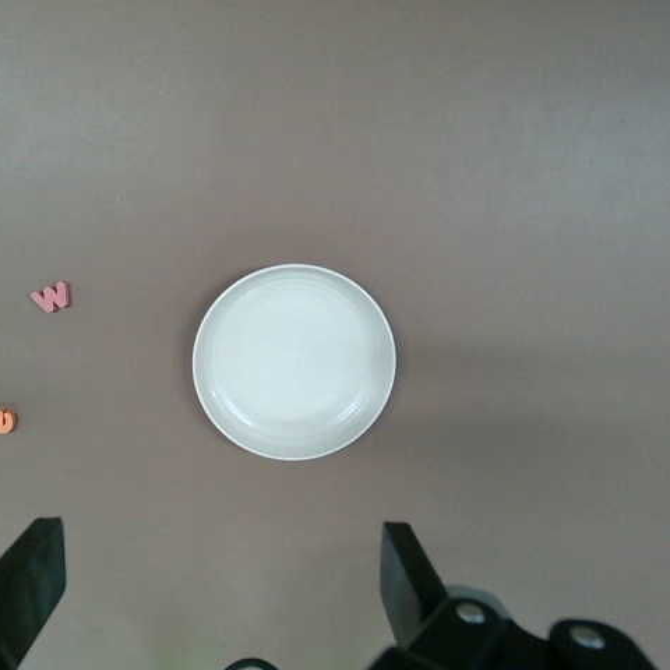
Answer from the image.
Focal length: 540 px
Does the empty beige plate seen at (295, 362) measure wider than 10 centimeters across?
yes
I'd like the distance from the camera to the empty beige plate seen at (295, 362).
I'd say 54.7 centimeters.
